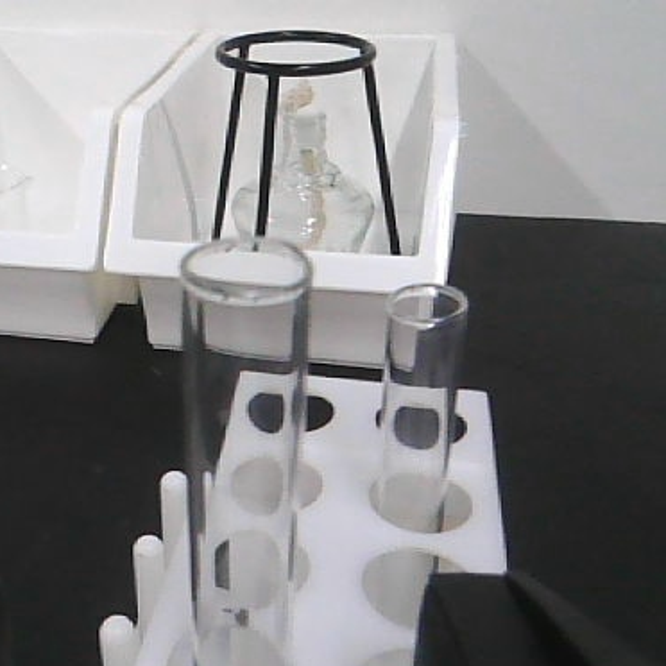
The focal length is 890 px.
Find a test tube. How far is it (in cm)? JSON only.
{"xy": [423, 312], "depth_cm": 17.8}
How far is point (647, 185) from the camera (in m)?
0.56
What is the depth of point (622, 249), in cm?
54.3
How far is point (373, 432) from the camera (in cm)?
22.6
